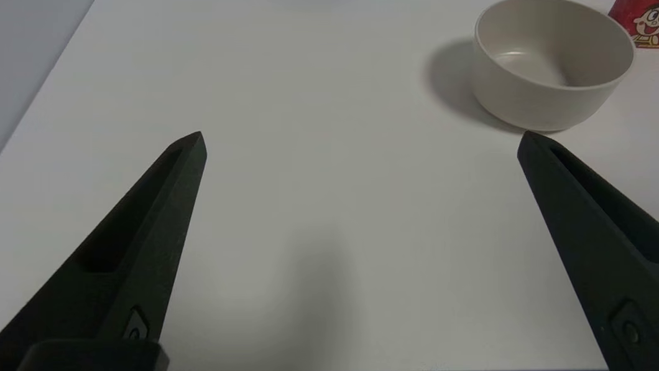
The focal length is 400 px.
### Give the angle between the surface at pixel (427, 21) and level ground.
0 deg

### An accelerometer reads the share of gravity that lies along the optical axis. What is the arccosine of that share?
34 deg

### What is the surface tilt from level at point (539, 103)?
77 deg

